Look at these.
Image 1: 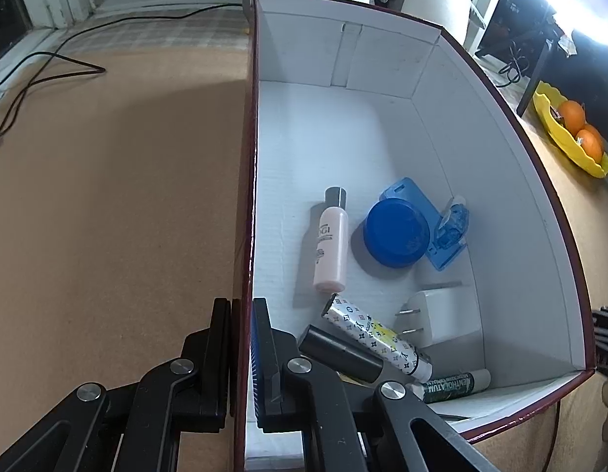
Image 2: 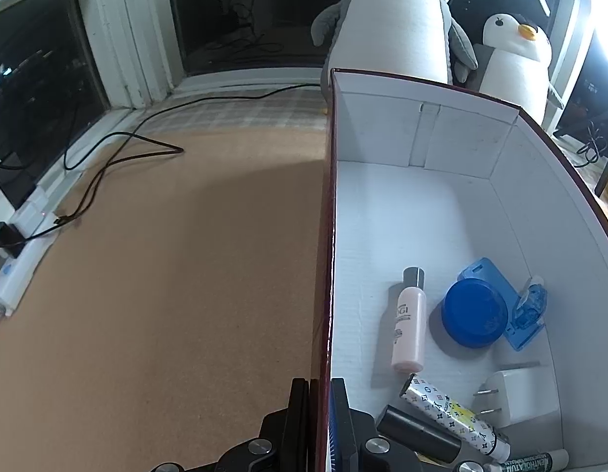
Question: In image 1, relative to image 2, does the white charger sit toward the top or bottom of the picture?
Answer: Top

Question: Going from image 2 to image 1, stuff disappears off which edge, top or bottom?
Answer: Top

